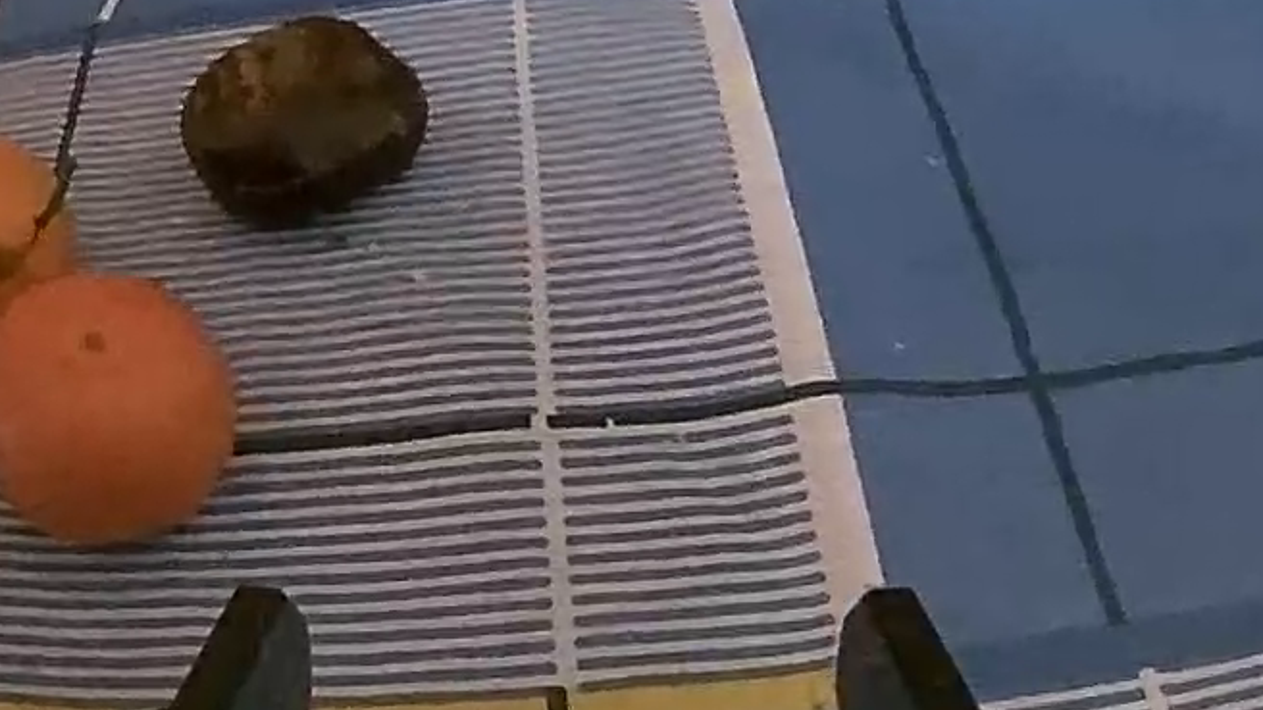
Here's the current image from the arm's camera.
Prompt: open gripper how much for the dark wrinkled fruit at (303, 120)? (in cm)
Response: 4.1 cm

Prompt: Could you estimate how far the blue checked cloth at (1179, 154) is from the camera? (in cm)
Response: 20.1 cm

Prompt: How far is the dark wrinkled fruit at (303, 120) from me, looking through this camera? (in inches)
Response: 7.6 in

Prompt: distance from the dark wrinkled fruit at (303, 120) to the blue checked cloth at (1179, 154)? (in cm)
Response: 16.0 cm

